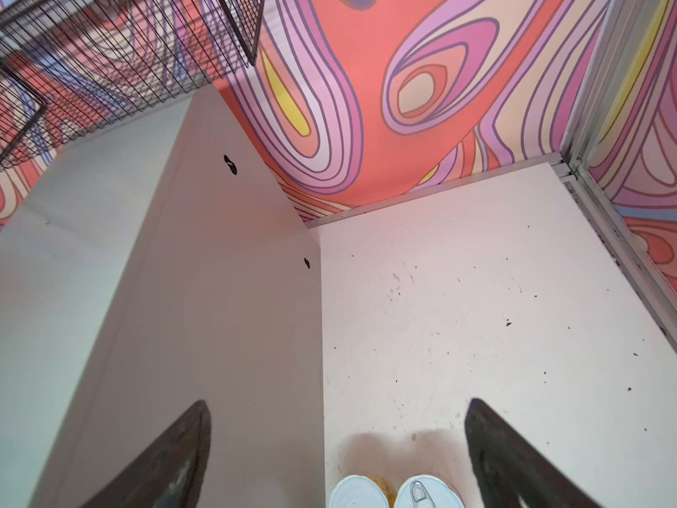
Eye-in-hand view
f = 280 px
Tell me if point column 260, row 403 is nearer to the camera than 200 millimeters.
No.
How long would a straight line from point column 450, row 395 to point column 455, row 355 be? Answer in a sentence.
Measured in 3D, the distance from point column 450, row 395 to point column 455, row 355 is 52 millimeters.
What's the depth of point column 315, row 215 in this frame? Answer in a sentence.
Point column 315, row 215 appears at a camera distance of 659 millimeters.
Camera-to-point column 208, row 271 range? Answer in a sentence.
The distance between the lens and point column 208, row 271 is 252 millimeters.
